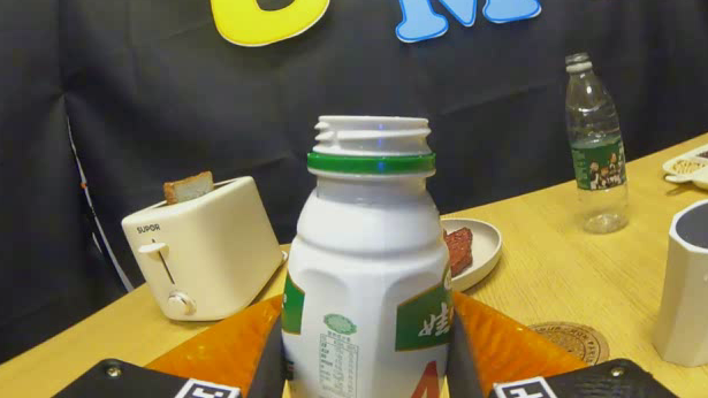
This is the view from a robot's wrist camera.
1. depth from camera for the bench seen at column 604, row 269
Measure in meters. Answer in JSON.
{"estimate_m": 0.29}
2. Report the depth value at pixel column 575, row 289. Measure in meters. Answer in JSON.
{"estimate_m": 0.28}
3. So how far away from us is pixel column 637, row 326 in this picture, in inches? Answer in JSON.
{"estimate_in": 8}
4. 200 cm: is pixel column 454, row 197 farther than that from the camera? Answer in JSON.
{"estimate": false}
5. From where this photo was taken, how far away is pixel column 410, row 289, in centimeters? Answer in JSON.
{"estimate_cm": 10}
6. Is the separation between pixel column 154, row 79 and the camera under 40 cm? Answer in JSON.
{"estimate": false}
